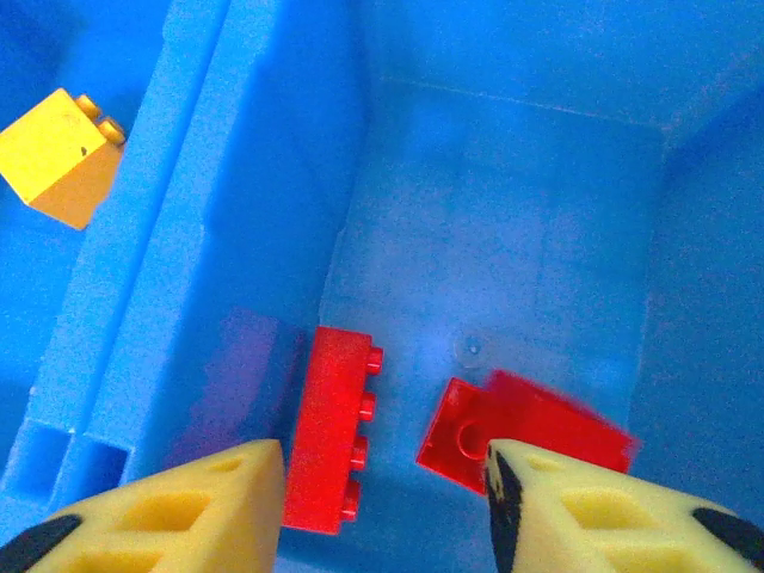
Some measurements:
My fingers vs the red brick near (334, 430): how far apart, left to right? Left by 1.5 cm
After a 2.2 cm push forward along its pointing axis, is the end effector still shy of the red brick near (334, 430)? Yes
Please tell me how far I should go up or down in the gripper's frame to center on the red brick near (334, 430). Down by 3.7 cm
